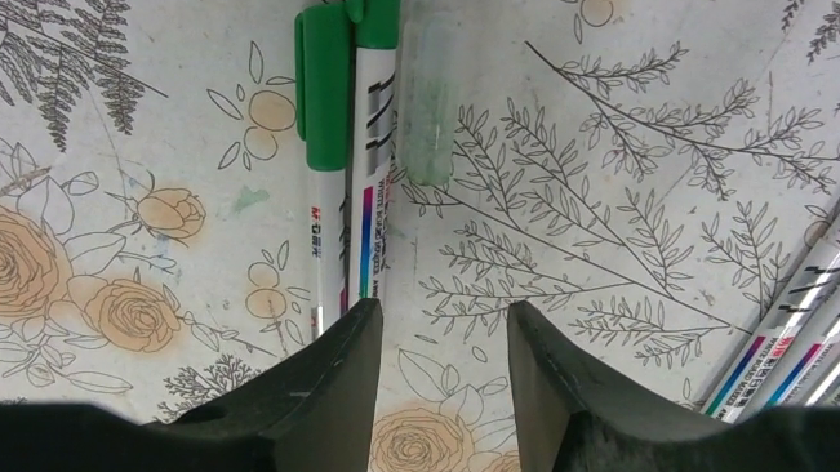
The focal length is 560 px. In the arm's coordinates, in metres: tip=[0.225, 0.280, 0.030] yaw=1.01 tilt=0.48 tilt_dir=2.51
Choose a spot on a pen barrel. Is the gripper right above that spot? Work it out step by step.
Pen barrel: at (376, 61)
Going straight down, the gripper lands at: (442, 268)
Offset right in the image ≈ -0.016 m
Offset up in the image ≈ 0.062 m
Image right, in the arm's axes = (cos(yaw), sin(yaw)) = (cos(1.01), sin(1.01)) = (0.532, 0.847)
Image up, in the arm's axes = (-sin(yaw), cos(yaw)) = (-0.847, 0.532)
Move = offset right × image right + offset up × image up = -0.016 × (0.532, 0.847) + 0.062 × (-0.847, 0.532) = (-0.061, 0.019) m
Goal = tip + move = (0.225, 0.280) + (-0.061, 0.019) = (0.164, 0.299) m
Distance to move = √((-0.061)² + 0.019²) = 0.064 m
Lined up (within 0.02 m)? 0.064 ≥ 0.02, so no
